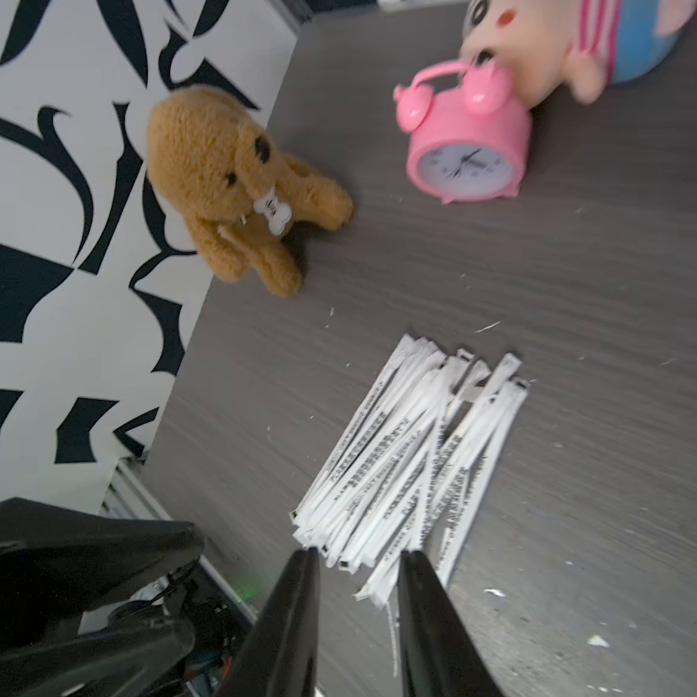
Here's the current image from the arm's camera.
Q1. From the camera's view, the space between the striped plush doll and the brown teddy bear lies on which side of the brown teddy bear, left or right?
A) right B) left
A1. A

Q2. Cropping in from just one edge, from which edge, top or bottom, would the striped plush doll survive longer than the brown teddy bear?
A) top B) bottom
A2. B

Q3. After a quarter turn clockwise of the image, which of the brown teddy bear or the striped plush doll lies closer to the right edge?
A) the brown teddy bear B) the striped plush doll
A3. B

Q4. With x counting up from the image's left edge, would assigning the pink alarm clock's x to the striped plush doll by mistake give an x that is too small or too large?
A) too large B) too small
A4. B

Q5. Counting pixel columns from the left edge, does the brown teddy bear come after the middle column?
A) yes B) no
A5. B

